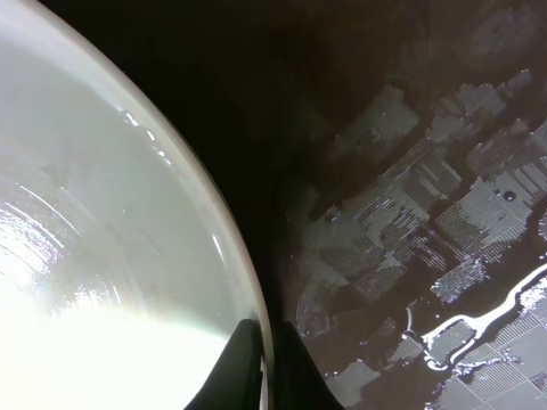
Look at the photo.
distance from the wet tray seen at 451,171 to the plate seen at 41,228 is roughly 4.1 in
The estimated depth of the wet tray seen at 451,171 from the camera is 3.1 in.
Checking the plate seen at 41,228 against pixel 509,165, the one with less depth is pixel 509,165.
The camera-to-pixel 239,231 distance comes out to 3.6 in.
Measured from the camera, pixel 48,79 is 3.3 in away.
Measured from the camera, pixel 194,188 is 3.5 in away.
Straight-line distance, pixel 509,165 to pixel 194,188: 2.7 in.
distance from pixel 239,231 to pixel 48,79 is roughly 2.3 in
